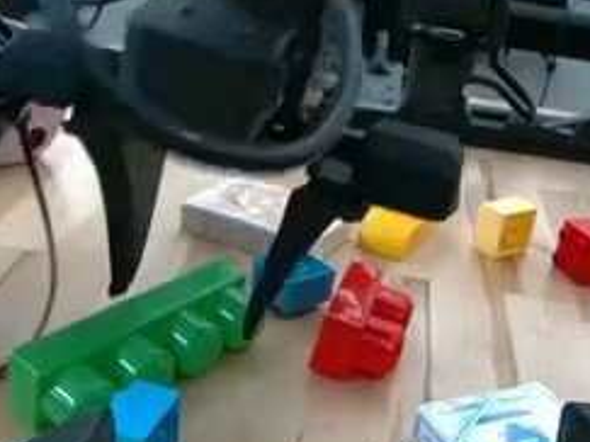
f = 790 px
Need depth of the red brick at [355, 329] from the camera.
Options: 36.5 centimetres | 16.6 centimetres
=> 36.5 centimetres
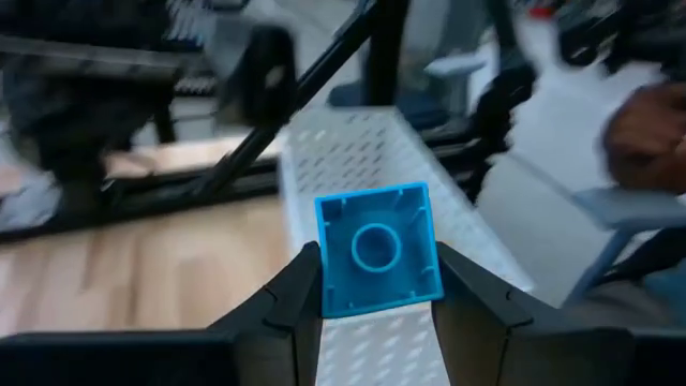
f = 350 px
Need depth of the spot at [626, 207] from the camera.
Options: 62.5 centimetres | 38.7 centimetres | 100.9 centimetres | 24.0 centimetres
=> 62.5 centimetres
